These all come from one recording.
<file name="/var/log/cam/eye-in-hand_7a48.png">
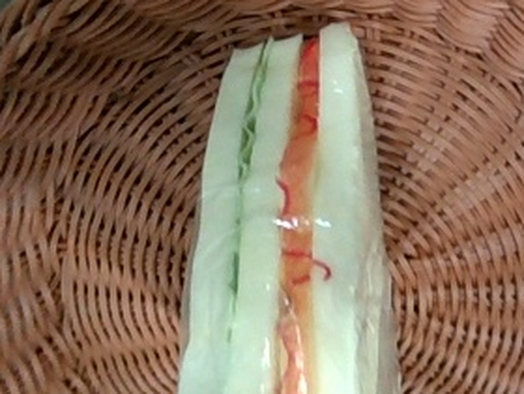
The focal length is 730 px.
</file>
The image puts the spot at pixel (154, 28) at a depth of 26cm.
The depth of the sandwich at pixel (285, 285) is 20cm.
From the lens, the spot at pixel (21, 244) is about 30cm away.
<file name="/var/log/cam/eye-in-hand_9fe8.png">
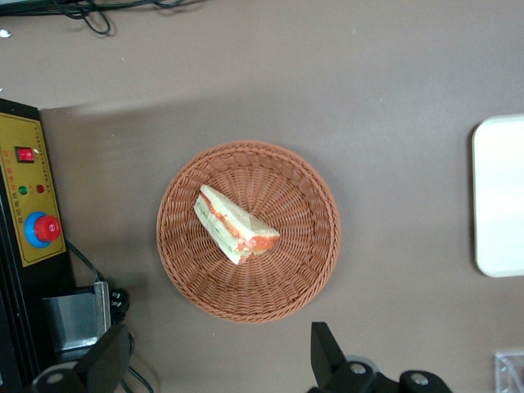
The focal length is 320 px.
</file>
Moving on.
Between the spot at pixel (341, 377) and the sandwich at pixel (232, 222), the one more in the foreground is the spot at pixel (341, 377).
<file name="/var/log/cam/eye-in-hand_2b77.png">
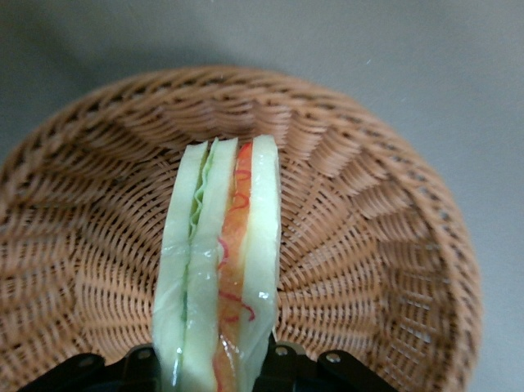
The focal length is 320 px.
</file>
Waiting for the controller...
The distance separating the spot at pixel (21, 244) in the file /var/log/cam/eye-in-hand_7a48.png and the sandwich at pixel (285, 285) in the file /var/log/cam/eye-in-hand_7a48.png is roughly 13cm.
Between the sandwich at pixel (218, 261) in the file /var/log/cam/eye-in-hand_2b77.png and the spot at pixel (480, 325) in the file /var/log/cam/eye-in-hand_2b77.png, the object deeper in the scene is the spot at pixel (480, 325) in the file /var/log/cam/eye-in-hand_2b77.png.
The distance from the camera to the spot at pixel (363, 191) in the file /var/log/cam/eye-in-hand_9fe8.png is 54cm.
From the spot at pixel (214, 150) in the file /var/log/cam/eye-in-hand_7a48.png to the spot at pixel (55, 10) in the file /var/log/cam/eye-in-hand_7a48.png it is 6cm.
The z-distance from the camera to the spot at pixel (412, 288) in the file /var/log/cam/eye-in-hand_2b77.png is 20cm.
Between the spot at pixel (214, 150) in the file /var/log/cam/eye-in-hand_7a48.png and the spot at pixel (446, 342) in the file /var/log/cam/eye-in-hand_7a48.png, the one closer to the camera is the spot at pixel (214, 150) in the file /var/log/cam/eye-in-hand_7a48.png.
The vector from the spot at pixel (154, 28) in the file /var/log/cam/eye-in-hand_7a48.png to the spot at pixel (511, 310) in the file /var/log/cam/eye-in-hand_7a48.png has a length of 17cm.
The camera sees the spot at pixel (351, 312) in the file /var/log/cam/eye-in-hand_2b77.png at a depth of 22cm.
